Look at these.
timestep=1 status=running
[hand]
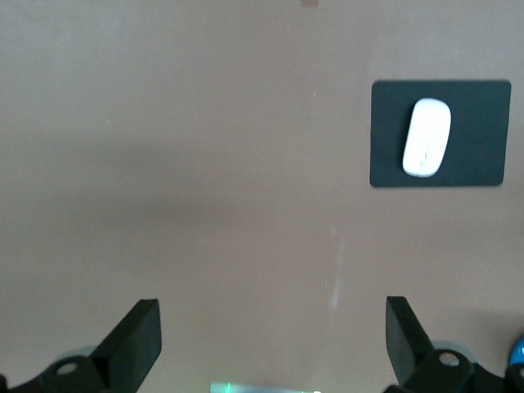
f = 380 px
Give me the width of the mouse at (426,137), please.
2.4 inches
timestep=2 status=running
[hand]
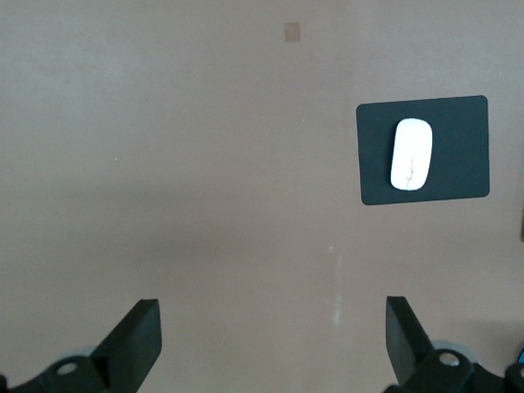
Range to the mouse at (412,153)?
23.2 inches
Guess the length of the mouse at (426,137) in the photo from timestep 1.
4.6 inches
